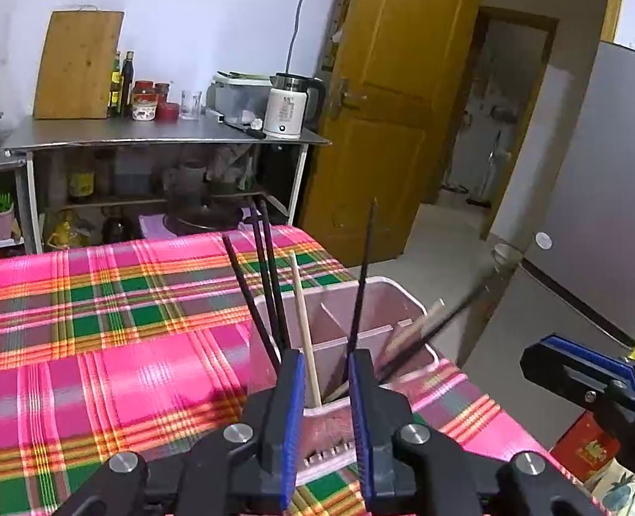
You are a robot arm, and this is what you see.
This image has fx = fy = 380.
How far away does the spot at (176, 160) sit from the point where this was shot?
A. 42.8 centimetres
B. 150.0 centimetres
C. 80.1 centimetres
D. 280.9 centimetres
B

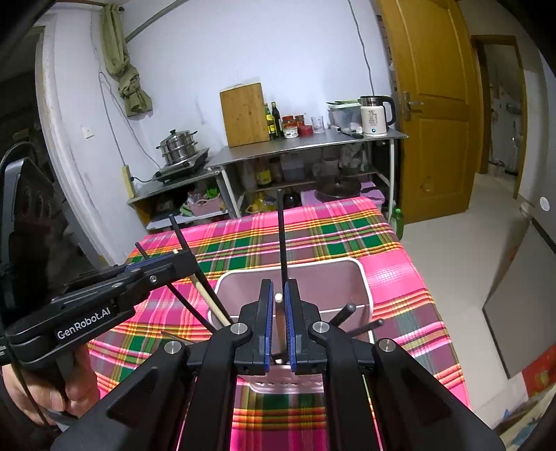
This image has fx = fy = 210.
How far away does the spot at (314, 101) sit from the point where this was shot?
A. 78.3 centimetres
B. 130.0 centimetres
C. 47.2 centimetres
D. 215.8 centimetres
B

